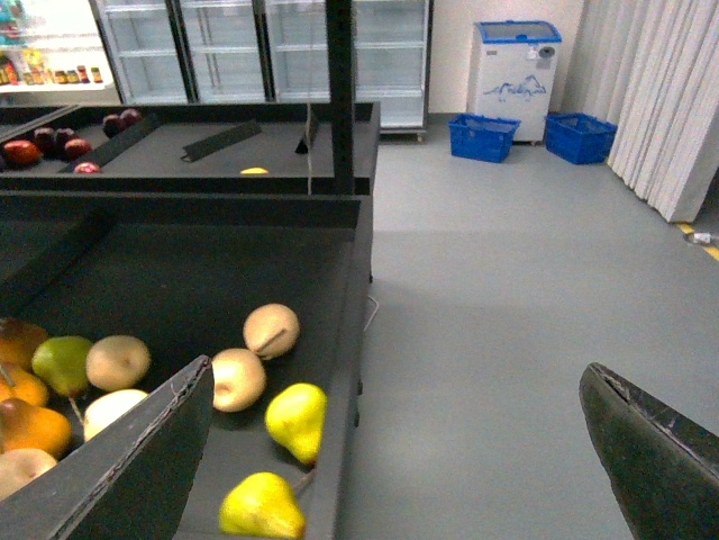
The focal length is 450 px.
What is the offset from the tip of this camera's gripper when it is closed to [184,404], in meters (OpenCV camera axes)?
(-0.041, 0.002, -0.017)

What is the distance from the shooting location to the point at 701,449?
0.071 metres

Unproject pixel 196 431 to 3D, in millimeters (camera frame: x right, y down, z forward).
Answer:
(-33, 31, 88)

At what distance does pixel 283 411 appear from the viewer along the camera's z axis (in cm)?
52.4

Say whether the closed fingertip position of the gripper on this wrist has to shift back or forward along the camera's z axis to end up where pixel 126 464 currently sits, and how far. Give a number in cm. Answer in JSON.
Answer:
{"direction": "back", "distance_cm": 3.2}

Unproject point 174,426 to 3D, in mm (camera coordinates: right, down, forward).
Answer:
(-33, 27, 80)

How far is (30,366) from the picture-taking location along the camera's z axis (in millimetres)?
631

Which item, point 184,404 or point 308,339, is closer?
point 184,404

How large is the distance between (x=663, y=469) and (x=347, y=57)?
2.879 feet

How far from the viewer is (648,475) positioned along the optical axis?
0.259ft

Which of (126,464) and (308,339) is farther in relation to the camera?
(308,339)

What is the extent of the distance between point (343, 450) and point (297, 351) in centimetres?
25.0

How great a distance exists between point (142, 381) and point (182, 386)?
24.05 inches

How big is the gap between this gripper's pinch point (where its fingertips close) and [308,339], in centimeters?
60.8

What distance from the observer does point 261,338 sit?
2.079ft

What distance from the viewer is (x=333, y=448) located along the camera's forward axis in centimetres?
44.6

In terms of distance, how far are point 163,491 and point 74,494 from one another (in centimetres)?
1.9

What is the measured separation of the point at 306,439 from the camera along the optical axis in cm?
50.8

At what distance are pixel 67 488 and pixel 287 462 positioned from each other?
50.7 centimetres

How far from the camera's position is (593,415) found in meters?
0.095

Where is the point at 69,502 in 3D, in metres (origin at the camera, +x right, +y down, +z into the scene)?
(-0.040, 0.031, 0.060)

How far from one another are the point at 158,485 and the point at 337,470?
14.98 inches

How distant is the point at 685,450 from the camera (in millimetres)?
71
